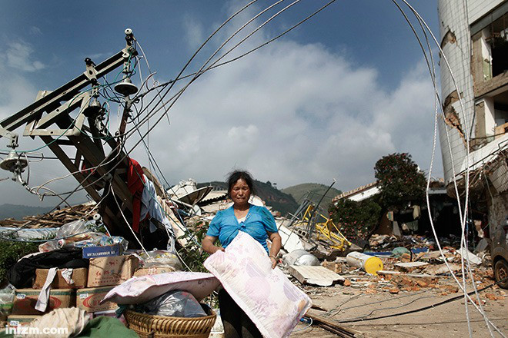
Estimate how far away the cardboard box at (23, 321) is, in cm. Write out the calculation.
Endpoints: (7, 316), (40, 316)
Actual span ≈ 28.7 cm
Span in pixels = 40 − 7 = 33 px
Focal length ≈ 360 px
Depth = focal length × actual span / span in pixels = 360 × 28.7 / 33 = 313.1 cm
